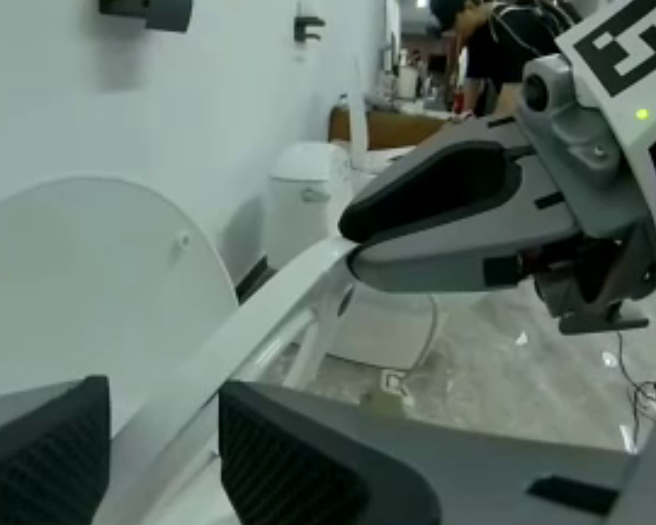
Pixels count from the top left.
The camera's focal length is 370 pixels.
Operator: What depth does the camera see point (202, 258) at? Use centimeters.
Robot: Roughly 37.1 centimeters
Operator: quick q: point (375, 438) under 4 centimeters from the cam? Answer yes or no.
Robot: No
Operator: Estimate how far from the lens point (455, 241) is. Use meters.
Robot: Roughly 0.170 meters
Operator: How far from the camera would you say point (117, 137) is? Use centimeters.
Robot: Roughly 59.1 centimeters
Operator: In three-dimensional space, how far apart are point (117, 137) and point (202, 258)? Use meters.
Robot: Roughly 0.415 meters
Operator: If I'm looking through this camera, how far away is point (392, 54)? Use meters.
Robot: Roughly 5.185 meters
